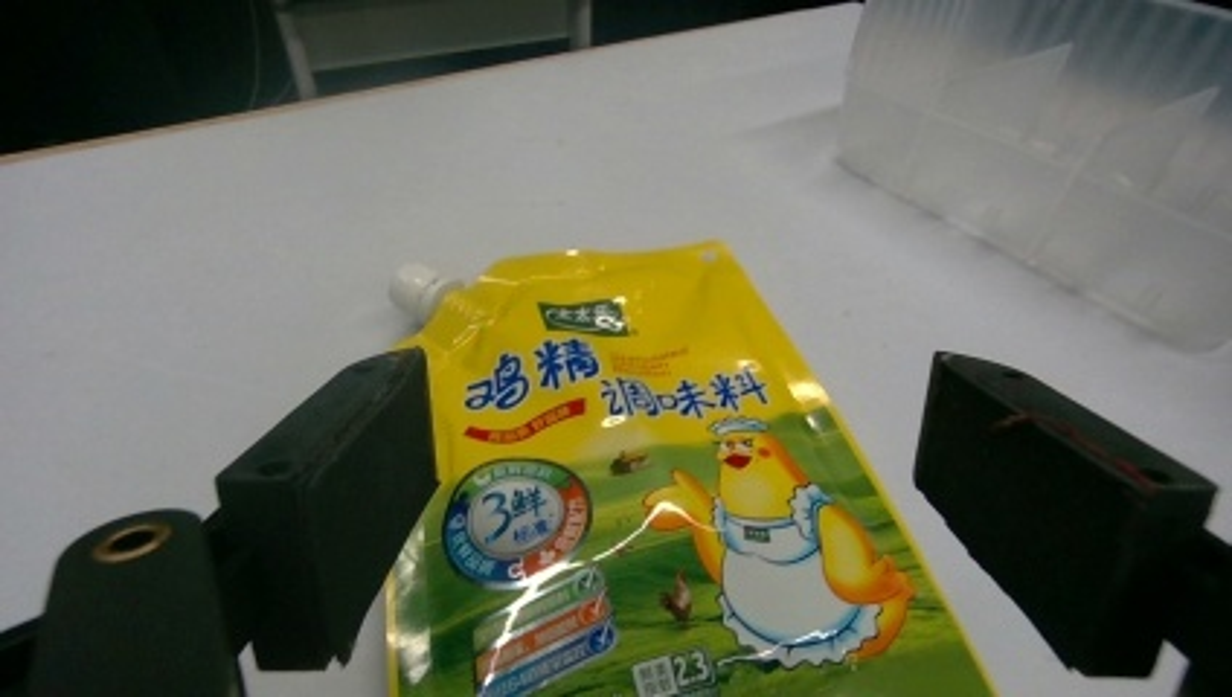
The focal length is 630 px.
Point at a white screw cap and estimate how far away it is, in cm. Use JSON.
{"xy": [422, 288], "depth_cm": 24.3}
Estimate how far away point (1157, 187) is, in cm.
25.1
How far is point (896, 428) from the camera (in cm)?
23.0
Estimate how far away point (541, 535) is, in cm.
17.1
